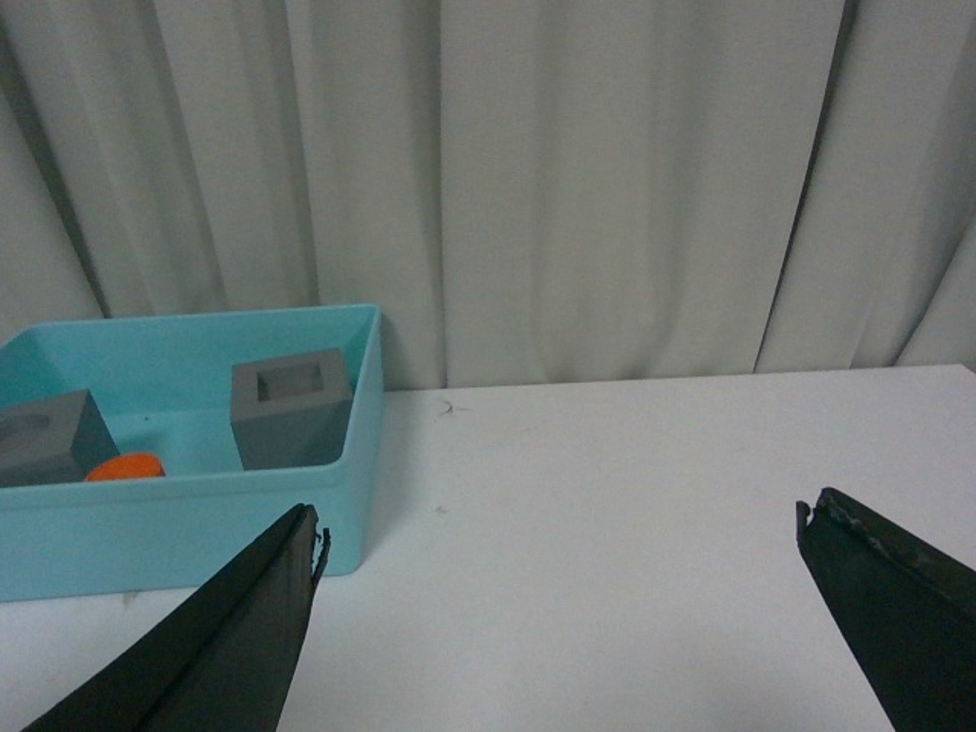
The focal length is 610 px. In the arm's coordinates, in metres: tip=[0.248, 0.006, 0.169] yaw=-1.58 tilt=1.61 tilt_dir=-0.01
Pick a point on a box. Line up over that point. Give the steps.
Box: at (55, 519)
Spot straight below the gripper: below the picture
Offset right in the picture ≈ -0.274 m
Offset up in the picture ≈ 0.197 m
Picture right, in the arm's axes = (cos(yaw), sin(yaw)) = (cos(-1.58), sin(-1.58)) = (-0.009, -1.000)
Picture up, in the arm's axes = (-sin(yaw), cos(yaw)) = (1.000, -0.009)
Move = offset right × picture right + offset up × picture up = -0.274 × (-0.009, -1.000) + 0.197 × (1.000, -0.009) = (0.199, 0.272) m
Goal = tip + move = (0.248, 0.006) + (0.199, 0.272) = (0.447, 0.278) m
Length of the move = √(0.199² + 0.272²) = 0.337 m
Lined up already (within 0.02 m)? 0.337 ≥ 0.02, so no
